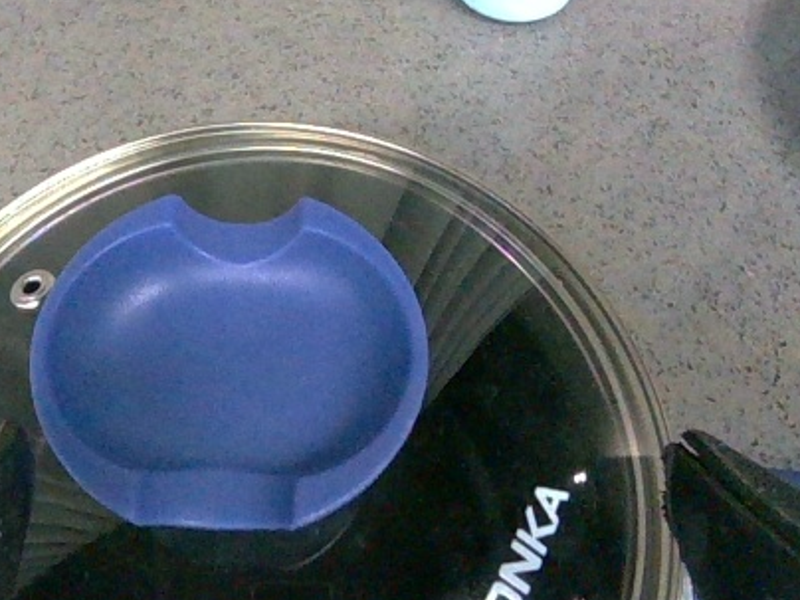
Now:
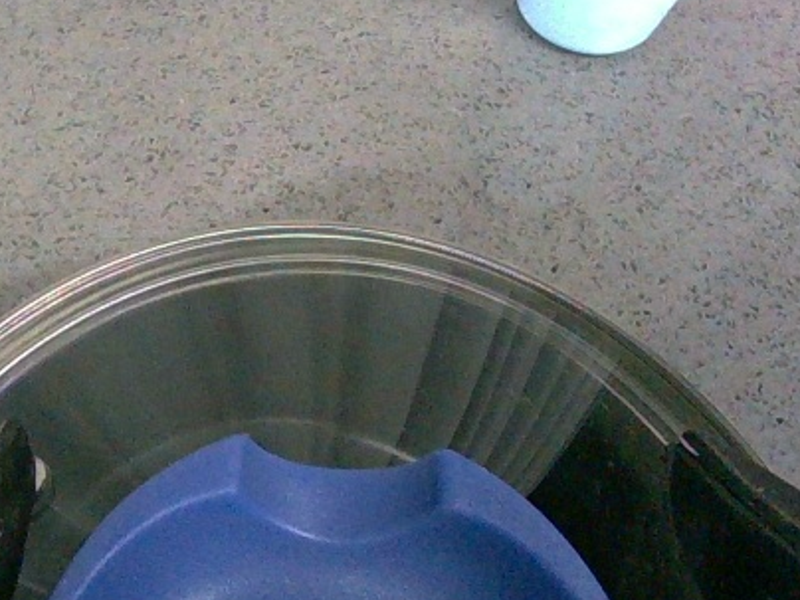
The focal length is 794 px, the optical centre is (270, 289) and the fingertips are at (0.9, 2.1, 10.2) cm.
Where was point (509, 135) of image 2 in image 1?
[445, 91]
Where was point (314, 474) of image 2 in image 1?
[229, 228]
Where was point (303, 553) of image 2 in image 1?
[219, 266]
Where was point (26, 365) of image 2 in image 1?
[40, 229]
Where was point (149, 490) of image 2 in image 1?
[114, 228]
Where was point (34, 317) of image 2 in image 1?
[44, 197]
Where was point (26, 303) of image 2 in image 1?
[37, 189]
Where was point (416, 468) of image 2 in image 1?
[289, 215]
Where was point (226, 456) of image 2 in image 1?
[163, 206]
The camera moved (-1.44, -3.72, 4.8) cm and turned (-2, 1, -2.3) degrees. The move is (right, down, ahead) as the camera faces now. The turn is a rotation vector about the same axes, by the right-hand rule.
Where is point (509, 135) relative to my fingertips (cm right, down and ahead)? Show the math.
Same point in image 1: (445, 91)
Lens distortion: small
Corrected for the turn = (445, 91) rotated by (2, -1, 2.3) degrees = (440, 69)
Shift in x = 440 - 509 = -69 px
Pixels from centre = 440 - 270 = 170 px
Depth = (focal length * move right - pixels from centre * move ahead) / shift = (794 * (-1.44) - 170 * 4.8) / (-69) = (-1143.36 - 816) / (-69) = -1959.36 / (-69) = 28.4 cm
Right of the camera = (x - centre x) * depth / focal length = (509 - 270) * 28.4 / 794 = 8.5 cm
Down from the camera = (y - centre y) * depth / focal length = (135 - 289) * 28.4 / 794 = -5.5 cm
Offset = (right, down, depth) - fingertips = (8.5, -5.5, 28.4) - (0.9, 2.1, 10.2) = (7.6, -7.6, 18.2) cm
Would the fingertips close on that exact spot? no
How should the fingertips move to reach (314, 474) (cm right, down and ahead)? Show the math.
Same point in image 1: (229, 228)
Lens distortion: small
Corrected for the turn = (229, 228) rotated by (2, -1, 2.3) degrees = (218, 198)
Shift in y = 198 - 474 = -276 px
Pixels from centre = 198 - 289 = -91 px
Depth = (focal length * move down - pixels from centre * move ahead) / shift = (794 * (-3.72) - (-91) * 4.8) / (-276) = (-2953.68 - (-436.8)) / (-276) = -2516.88 / (-276) = 9.1 cm
Right of the camera = (x - centre x) * depth / focal length = (314 - 270) * 9.1 / 794 = 0.5 cm
Down from the camera = (y - centre y) * depth / focal length = (474 - 289) * 9.1 / 794 = 2.1 cm
Offset = (right, down, depth) - fingertips = (0.5, 2.1, 9.1) - (0.9, 2.1, 10.2) = (-0.4, 0.0, -1.1) cm
Would the fingertips close on that exact spot? yes
